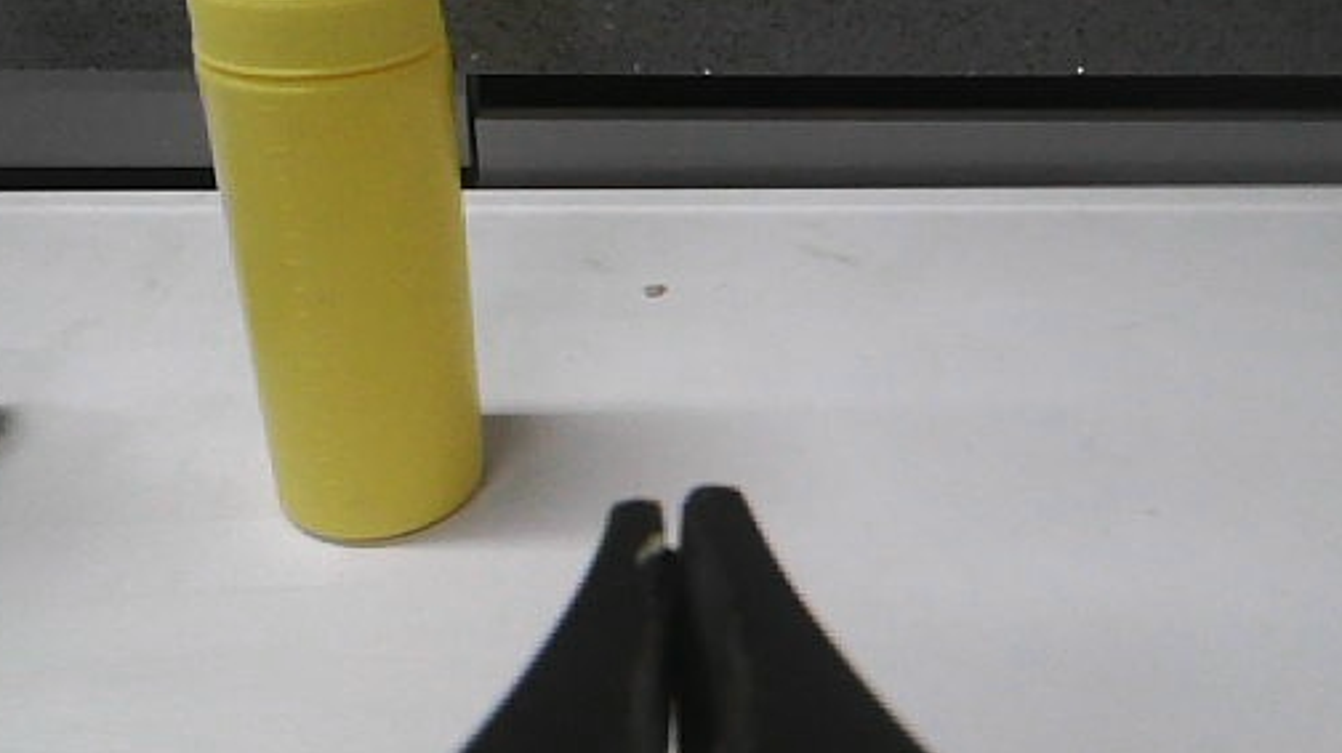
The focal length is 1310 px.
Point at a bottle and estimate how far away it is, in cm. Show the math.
Pixel: (320, 41)
Edge pixels: (214, 150), (450, 112)
Size in pixels = √((450 - 214)² + (150 - 112)²) = 239 px
True size ≈ 5.9 cm
Depth = focal length · true size / size in pixels = 1310 · 5.9 / 239 = 32.3 cm
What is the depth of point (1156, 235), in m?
0.55
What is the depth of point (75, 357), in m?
0.47
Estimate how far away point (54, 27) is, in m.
0.56
